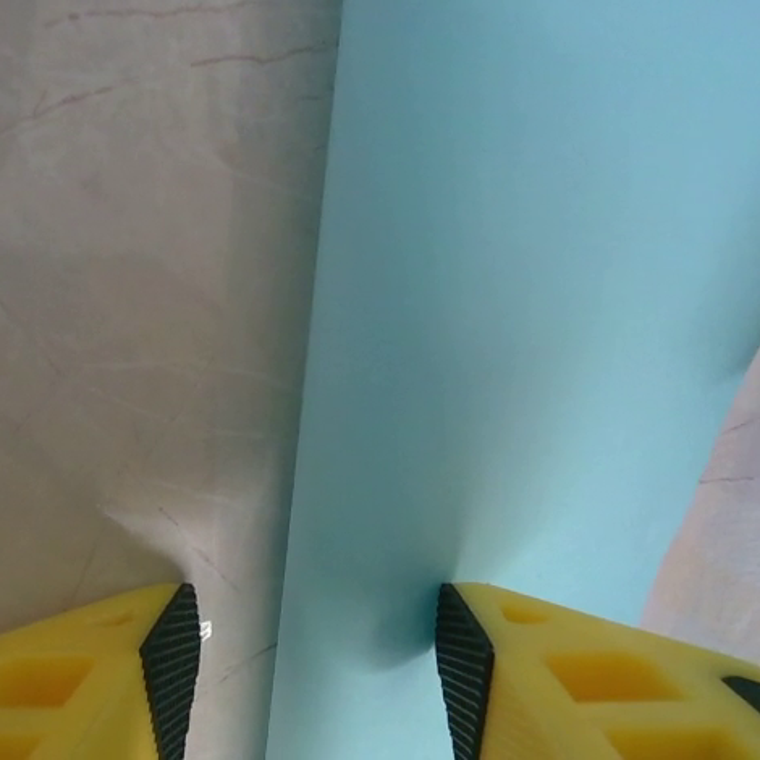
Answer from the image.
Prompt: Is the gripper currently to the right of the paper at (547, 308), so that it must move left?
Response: no

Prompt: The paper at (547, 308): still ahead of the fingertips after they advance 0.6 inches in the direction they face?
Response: yes

